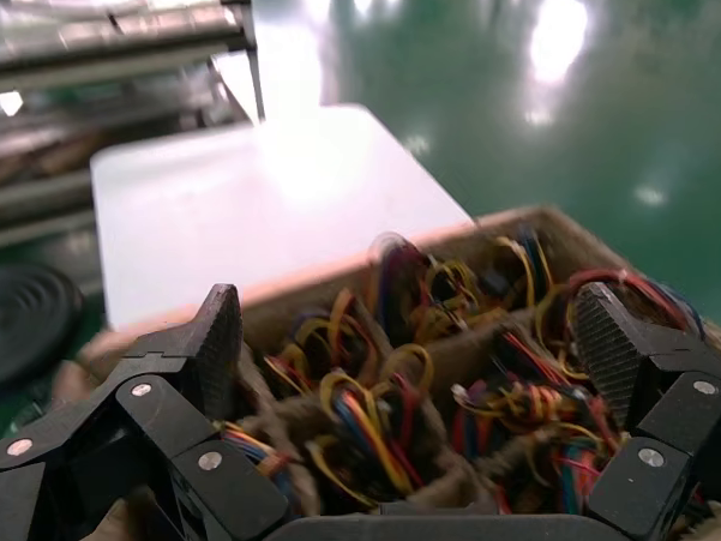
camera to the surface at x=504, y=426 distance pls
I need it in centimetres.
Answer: That's 29.6 cm.
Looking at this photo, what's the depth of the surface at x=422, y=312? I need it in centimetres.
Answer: About 37.1 cm from the camera.
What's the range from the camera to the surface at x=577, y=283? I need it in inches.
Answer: Maybe 15.3 in.
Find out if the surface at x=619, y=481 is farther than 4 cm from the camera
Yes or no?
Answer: Yes
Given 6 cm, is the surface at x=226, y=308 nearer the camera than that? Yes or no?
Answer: No
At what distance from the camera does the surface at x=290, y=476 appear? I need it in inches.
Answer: I'd estimate 11.4 in.
